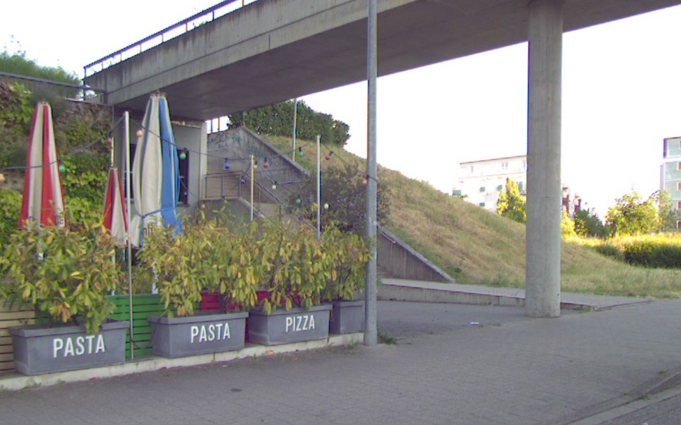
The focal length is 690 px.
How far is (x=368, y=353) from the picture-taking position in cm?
816

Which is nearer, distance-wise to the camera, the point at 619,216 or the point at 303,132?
the point at 303,132

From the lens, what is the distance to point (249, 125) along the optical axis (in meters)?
27.8

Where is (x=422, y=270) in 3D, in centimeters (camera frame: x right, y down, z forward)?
(244, 167, 2071)

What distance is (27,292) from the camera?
6340mm

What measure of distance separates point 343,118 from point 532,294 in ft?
67.4

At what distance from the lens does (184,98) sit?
20905 millimetres

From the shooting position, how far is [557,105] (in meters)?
12.6

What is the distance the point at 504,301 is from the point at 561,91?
181 inches

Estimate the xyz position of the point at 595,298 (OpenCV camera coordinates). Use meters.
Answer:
(5.49, 1.80, 15.20)

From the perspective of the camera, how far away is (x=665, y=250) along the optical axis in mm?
35865

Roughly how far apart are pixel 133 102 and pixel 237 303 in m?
15.0

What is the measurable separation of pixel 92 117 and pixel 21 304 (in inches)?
618

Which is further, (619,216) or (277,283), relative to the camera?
(619,216)

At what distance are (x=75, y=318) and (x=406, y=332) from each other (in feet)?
15.9

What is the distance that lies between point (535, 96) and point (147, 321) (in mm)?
8291

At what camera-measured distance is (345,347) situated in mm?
8565

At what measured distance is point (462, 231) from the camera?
25.4 metres

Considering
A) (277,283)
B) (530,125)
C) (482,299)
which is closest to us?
(277,283)

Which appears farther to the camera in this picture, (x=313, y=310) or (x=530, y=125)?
(x=530, y=125)

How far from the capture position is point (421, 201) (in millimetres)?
28297

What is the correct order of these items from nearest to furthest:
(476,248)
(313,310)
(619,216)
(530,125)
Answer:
(313,310) → (530,125) → (476,248) → (619,216)

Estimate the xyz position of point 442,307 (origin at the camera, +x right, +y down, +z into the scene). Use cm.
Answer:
(204, 185, 1407)
